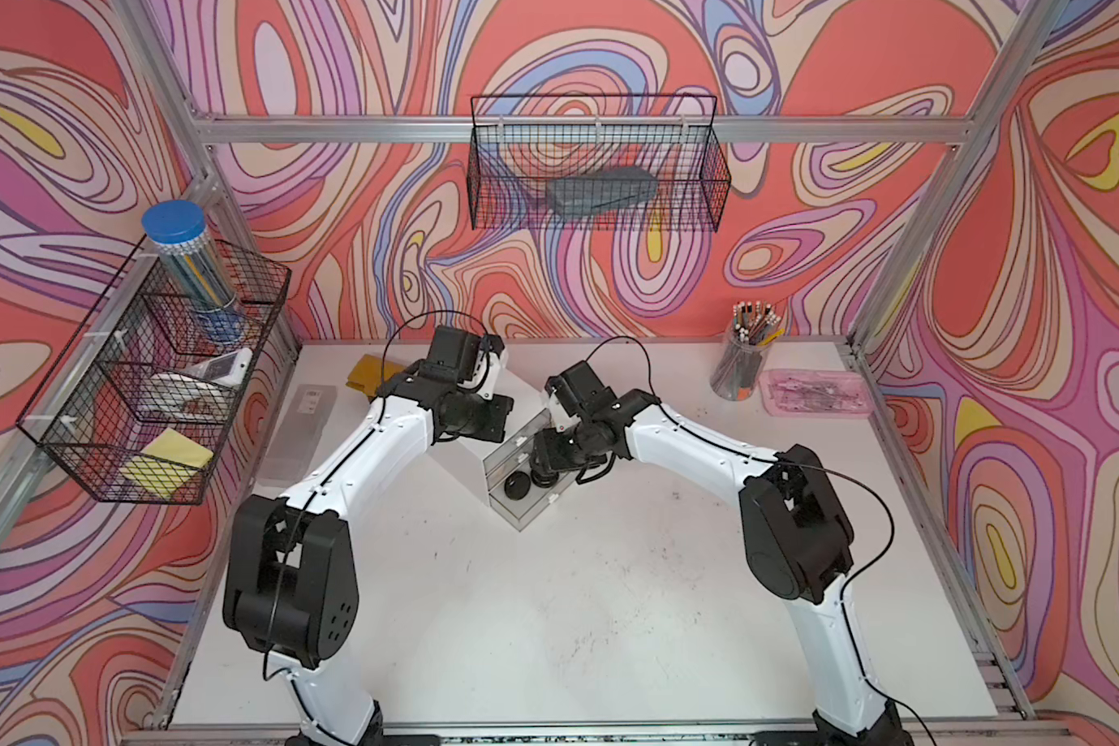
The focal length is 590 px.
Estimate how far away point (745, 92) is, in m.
0.904
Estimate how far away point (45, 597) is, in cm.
66.2
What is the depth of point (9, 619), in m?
0.615
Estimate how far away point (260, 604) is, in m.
0.486
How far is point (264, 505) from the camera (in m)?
0.487
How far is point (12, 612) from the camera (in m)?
0.620
